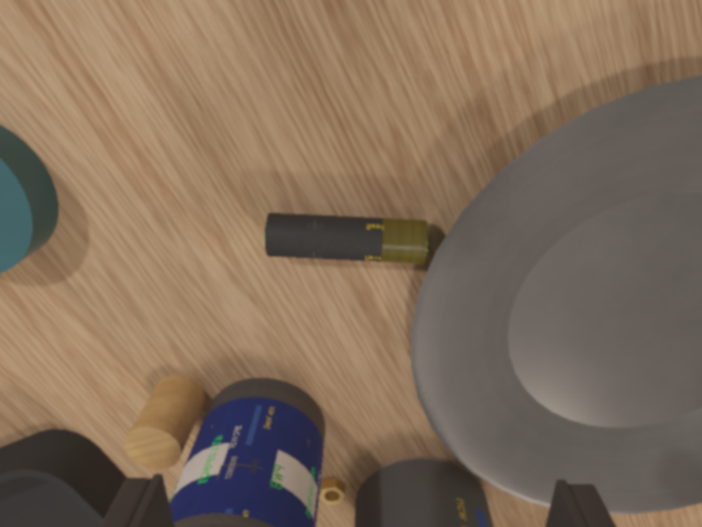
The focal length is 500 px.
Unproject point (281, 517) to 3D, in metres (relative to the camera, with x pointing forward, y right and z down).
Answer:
(0.186, -0.026, 0.096)

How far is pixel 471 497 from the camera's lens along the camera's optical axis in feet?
0.82

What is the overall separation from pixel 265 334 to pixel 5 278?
0.12 metres

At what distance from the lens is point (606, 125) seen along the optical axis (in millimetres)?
179

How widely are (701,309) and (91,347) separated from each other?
0.28 m

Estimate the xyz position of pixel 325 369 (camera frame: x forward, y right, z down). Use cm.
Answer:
(24.8, -1.3, 5.3)

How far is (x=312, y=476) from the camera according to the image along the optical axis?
0.716ft

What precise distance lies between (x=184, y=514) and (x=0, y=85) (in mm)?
178

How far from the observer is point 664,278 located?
0.22 m

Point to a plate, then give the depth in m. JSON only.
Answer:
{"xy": [611, 305], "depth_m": 0.223}

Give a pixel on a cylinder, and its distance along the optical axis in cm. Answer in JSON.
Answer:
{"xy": [165, 423], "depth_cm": 22.3}

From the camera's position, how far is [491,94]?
19.1 cm

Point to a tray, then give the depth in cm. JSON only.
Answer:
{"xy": [20, 513], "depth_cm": 29.5}

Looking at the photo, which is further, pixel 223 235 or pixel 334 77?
pixel 223 235

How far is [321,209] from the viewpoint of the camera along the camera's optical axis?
0.697 feet

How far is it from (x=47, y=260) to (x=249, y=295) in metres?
0.09

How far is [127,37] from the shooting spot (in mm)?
186

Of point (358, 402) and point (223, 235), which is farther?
point (358, 402)

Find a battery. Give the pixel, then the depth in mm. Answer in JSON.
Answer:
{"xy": [346, 238], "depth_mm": 199}

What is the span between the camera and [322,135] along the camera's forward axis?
199 mm

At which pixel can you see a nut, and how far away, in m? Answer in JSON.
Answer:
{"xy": [329, 495], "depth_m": 0.281}

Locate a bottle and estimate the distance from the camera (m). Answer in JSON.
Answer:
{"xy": [248, 492], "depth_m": 0.189}
